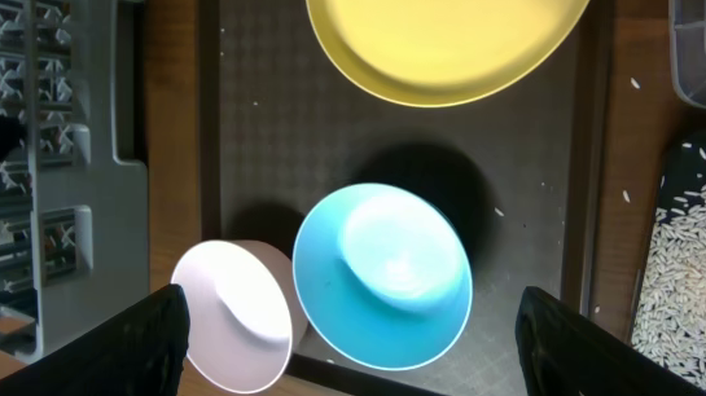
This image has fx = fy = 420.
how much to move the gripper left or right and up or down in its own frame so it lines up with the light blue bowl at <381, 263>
right 2.4 cm; down 12.1 cm
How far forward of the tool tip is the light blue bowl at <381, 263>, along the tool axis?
18.2 cm
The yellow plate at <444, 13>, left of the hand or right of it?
right
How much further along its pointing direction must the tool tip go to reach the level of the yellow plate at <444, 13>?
22.3 cm
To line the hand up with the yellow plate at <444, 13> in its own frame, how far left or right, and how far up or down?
right 6.3 cm; up 5.0 cm
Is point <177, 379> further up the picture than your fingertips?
no
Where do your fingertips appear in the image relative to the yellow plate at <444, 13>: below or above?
below
